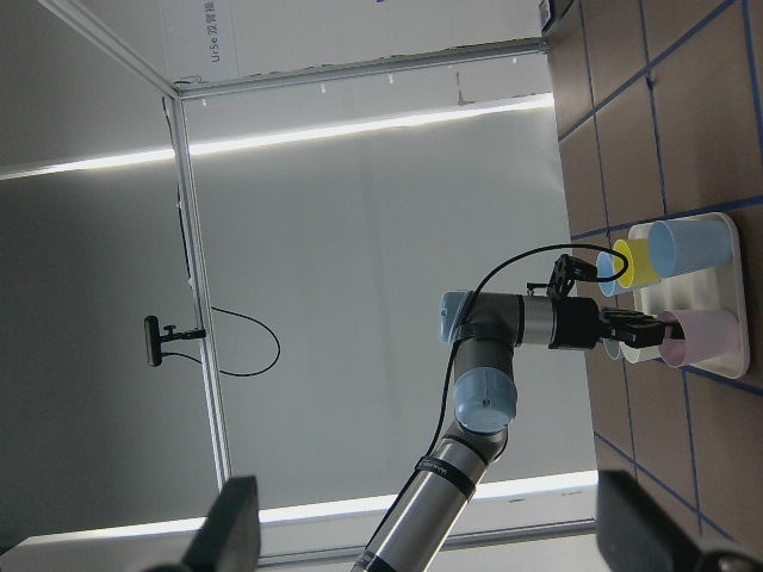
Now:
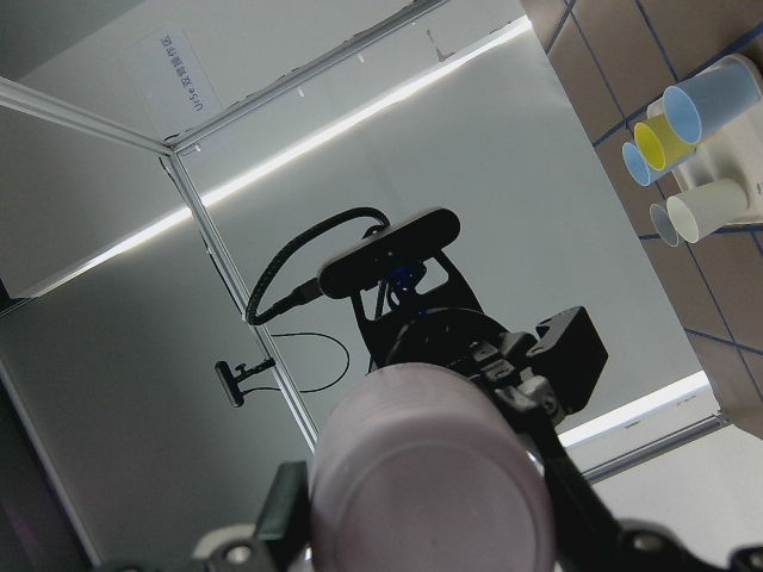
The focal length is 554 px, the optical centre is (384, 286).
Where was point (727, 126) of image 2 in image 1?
[695, 271]
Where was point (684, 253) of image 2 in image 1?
[618, 367]
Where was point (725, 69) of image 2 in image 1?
[710, 224]
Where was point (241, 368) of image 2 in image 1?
[170, 329]
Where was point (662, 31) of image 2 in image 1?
[668, 166]
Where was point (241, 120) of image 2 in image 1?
[256, 92]
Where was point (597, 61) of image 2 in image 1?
[602, 167]
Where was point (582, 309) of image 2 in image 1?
moved
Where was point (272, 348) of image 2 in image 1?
[208, 320]
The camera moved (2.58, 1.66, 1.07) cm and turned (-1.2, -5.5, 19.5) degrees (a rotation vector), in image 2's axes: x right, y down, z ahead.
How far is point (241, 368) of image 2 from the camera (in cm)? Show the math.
Match in image 1: (170, 329)
Lens distortion: small
Without the rotation = (170, 329) rotated by (1.2, 5.5, -19.5) degrees = (252, 374)
Shift in x = 252 - 241 = 11 px
Pixels from centre = 252 - 384 = -132 px
Depth = (focal length * move right - pixels from centre * move ahead) / shift = (554 * 2.58 - (-132) * 1.07) / 11 = (1429.32 - (-141.24)) / 11 = 1570.56 / 11 = 142.8 cm
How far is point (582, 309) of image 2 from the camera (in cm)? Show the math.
Match in image 1: it moved, so can't triangulate
Depth by eye ~ 24.6 cm
